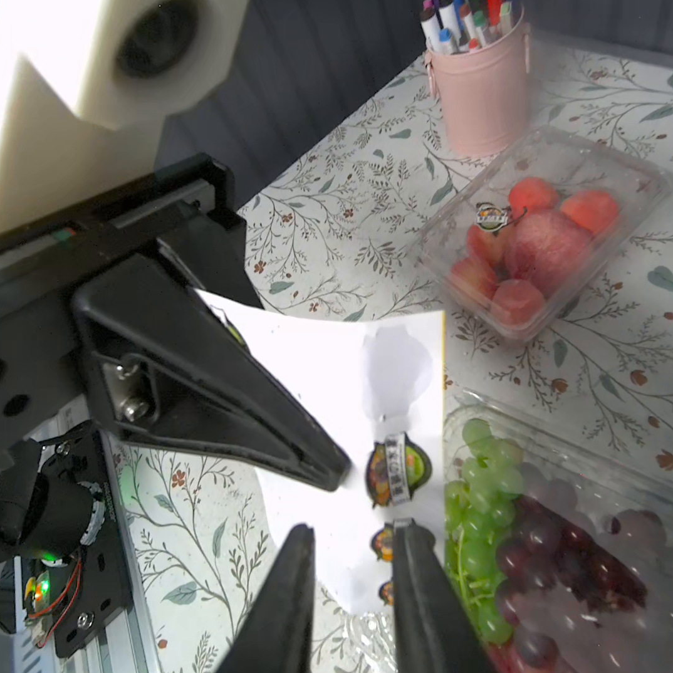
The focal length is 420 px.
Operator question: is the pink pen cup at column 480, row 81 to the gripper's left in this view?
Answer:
No
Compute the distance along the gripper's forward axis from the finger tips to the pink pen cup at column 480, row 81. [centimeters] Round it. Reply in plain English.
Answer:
The gripper's remaining advance to be level with the pink pen cup at column 480, row 81 is 41 cm.
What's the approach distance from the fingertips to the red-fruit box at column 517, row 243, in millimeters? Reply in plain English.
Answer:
The red-fruit box at column 517, row 243 lies ahead of the gripper tips, along the gripper axis, by 248 mm.
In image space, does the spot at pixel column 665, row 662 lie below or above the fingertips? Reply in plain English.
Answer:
In the photo, the spot at pixel column 665, row 662 is below the fingertips.
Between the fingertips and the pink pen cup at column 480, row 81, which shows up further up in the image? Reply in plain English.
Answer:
In the image, the pink pen cup at column 480, row 81 appears further up.
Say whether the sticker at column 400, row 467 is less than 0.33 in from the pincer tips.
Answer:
No
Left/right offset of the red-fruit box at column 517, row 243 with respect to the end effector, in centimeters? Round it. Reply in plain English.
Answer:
The lateral move that lines the hand up with the red-fruit box at column 517, row 243 is 12 cm right.
